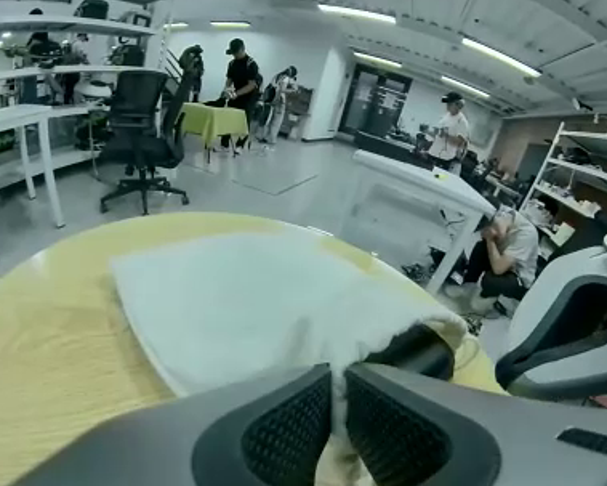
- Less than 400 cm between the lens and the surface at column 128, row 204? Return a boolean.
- true
